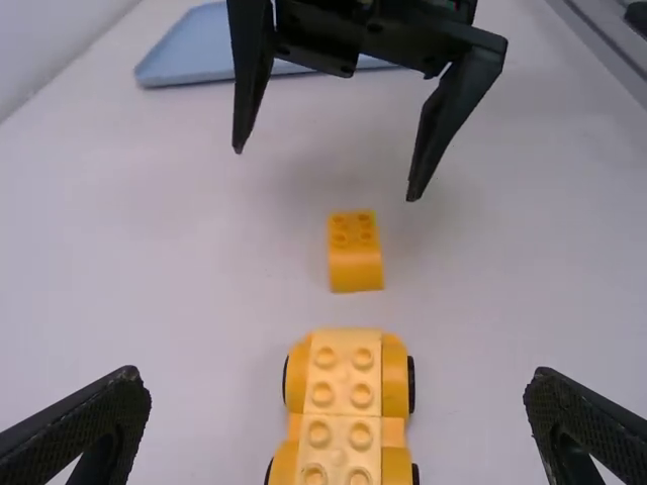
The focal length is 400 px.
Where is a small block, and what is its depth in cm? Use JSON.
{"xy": [356, 252], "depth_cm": 23.5}
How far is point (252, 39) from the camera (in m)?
0.184
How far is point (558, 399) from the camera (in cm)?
8.2
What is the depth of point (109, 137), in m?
0.403
